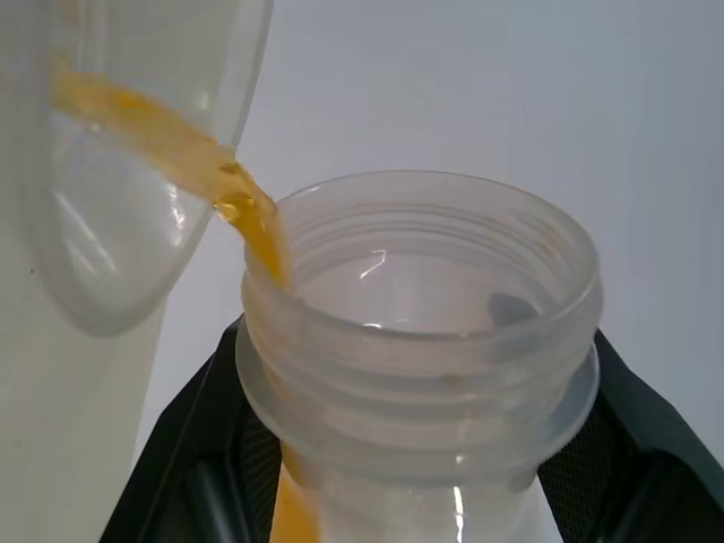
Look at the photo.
The spot at pixel (267, 428) is at a depth of 0.068m.
The distance of the spot at pixel (267, 428) from the spot at pixel (252, 516) is about 0.015m.
In this image, the depth of the spot at pixel (630, 439) is roughly 0.061m.
The spot at pixel (270, 402) appears at a camera distance of 0.066m.
